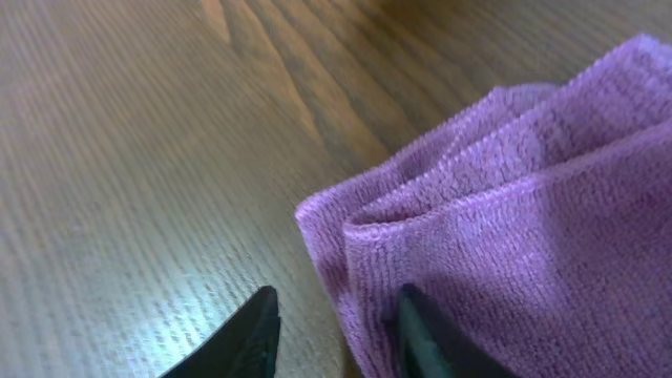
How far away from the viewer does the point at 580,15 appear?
0.153m

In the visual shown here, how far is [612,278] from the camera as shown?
9.9 cm

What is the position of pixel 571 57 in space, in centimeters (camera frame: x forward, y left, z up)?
(14.6, -10.4, 5.7)

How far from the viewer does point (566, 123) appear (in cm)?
11.2

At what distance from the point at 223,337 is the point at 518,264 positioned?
8.6cm

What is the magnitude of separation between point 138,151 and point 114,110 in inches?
1.14

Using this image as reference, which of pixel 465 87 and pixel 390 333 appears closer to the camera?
pixel 390 333

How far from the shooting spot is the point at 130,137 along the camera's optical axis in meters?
0.159

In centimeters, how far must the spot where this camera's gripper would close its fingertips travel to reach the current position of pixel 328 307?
2.9

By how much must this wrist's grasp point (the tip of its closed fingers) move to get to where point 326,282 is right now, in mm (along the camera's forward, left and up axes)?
(21, 2, 2)

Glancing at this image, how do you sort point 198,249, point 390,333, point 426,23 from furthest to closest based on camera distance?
point 426,23 > point 198,249 > point 390,333

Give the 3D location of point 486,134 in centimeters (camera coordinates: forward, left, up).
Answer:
(11.8, -5.4, 1.8)

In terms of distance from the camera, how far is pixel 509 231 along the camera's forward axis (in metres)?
0.105

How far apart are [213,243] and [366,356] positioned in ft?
0.241

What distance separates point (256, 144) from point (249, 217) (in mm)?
33

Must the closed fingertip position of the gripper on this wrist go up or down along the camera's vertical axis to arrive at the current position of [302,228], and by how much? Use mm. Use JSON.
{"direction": "up", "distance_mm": 20}

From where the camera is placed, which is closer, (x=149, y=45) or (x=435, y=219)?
(x=435, y=219)

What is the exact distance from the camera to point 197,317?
0.415 ft

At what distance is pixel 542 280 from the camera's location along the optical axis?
10.1cm

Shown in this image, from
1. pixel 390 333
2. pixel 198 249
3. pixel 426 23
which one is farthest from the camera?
pixel 426 23

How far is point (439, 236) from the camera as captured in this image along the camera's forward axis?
0.104m

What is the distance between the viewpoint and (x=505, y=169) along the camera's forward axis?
0.111 m

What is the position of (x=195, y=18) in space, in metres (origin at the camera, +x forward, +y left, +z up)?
(0.181, 0.073, 0.090)

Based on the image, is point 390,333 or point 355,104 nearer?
point 390,333

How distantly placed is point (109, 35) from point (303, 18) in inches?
4.25

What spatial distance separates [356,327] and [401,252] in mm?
26

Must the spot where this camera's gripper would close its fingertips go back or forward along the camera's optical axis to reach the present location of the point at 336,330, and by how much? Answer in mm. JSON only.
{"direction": "forward", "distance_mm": 25}
